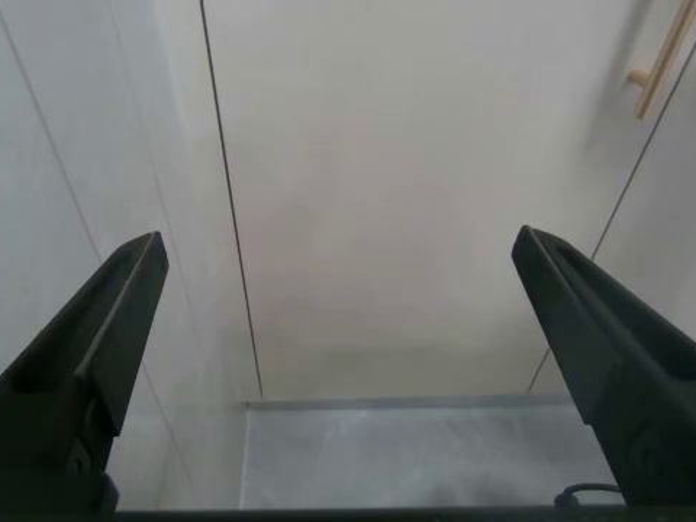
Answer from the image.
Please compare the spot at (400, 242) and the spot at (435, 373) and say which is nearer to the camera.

spot at (400, 242)

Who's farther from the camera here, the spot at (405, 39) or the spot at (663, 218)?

spot at (663, 218)

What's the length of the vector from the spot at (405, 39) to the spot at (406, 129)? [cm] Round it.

8

